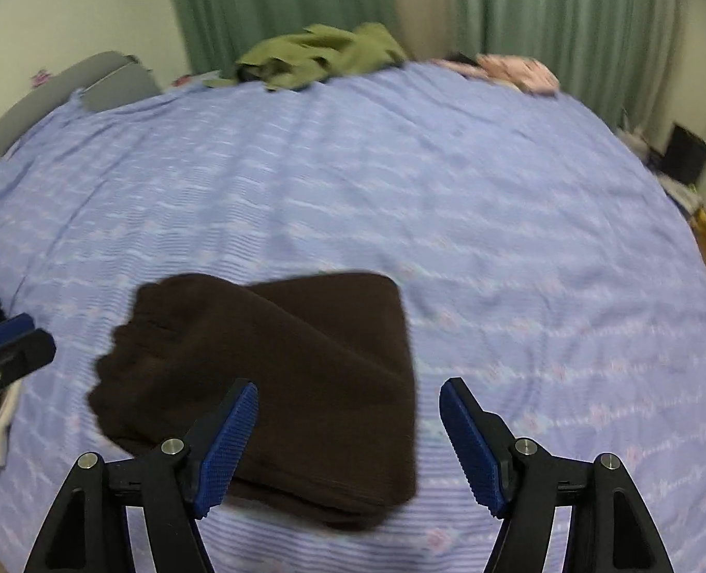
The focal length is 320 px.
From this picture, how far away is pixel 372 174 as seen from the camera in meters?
0.456

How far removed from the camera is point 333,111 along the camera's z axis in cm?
61.8

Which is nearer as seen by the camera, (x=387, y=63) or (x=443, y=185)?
(x=443, y=185)

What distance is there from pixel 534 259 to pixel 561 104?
86.4 cm

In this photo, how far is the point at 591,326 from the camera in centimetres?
29.3

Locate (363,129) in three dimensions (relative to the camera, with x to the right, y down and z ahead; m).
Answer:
(0.020, -0.301, 0.560)

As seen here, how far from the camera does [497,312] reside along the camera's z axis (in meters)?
0.313

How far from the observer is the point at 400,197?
1.377ft

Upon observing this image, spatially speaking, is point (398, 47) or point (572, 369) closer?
point (572, 369)

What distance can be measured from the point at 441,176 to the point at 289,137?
0.968ft

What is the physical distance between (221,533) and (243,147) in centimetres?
60.2

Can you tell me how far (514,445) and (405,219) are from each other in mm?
348

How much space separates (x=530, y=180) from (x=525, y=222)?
0.382ft

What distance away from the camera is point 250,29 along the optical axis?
1448mm

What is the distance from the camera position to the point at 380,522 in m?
0.202

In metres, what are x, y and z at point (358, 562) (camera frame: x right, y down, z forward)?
(0.005, 0.216, 0.181)

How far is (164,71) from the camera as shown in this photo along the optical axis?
1.556 metres

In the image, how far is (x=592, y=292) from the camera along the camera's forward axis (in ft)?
1.045

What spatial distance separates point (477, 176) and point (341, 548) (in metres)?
0.496

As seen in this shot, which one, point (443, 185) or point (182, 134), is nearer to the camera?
point (443, 185)

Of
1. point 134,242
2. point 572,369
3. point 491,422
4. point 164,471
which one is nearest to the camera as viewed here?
point 164,471

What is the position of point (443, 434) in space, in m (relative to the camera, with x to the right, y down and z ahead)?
(0.077, 0.124, 0.243)

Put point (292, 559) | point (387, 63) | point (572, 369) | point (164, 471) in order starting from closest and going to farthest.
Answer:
point (164, 471) < point (292, 559) < point (572, 369) < point (387, 63)
